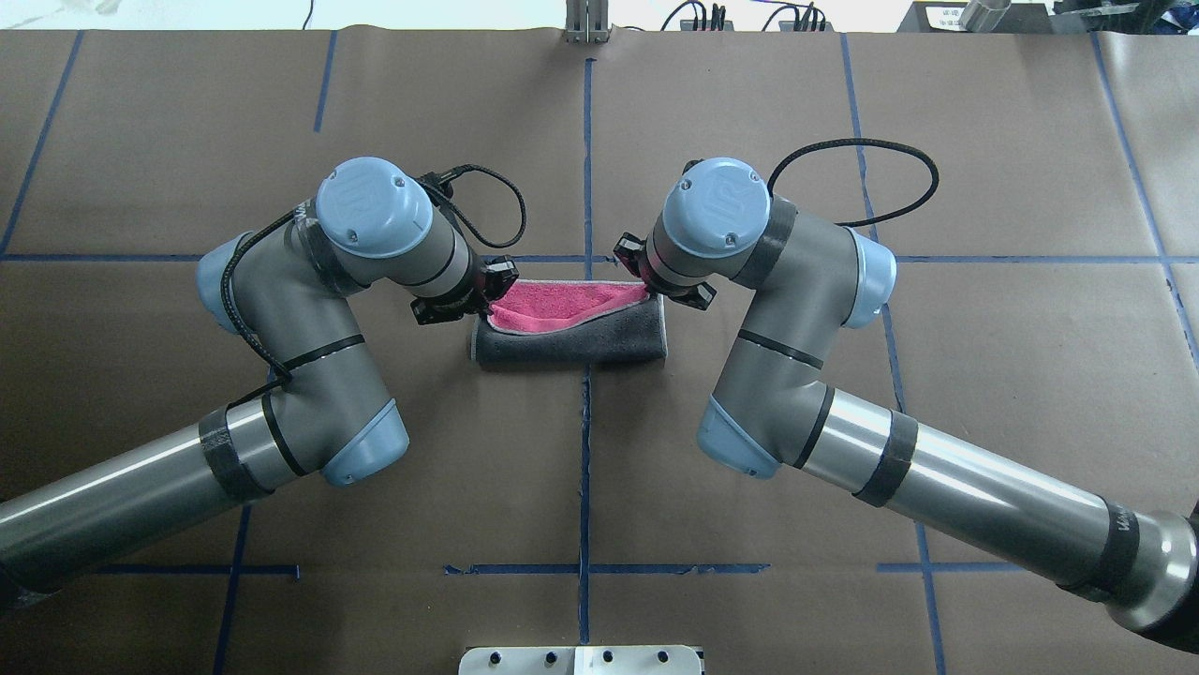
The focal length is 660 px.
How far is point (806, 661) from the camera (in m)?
0.725
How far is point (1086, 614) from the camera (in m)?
0.744
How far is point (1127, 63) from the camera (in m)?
1.027
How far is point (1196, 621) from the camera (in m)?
0.453
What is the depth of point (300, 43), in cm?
102.5
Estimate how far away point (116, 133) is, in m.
0.964
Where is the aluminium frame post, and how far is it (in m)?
(586, 21), 0.992 m
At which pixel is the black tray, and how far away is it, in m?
(933, 15), 1.102 m
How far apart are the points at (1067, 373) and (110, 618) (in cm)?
118.5
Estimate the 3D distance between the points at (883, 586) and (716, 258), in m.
0.474
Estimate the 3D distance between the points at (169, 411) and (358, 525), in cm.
28.8
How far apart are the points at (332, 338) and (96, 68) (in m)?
0.838
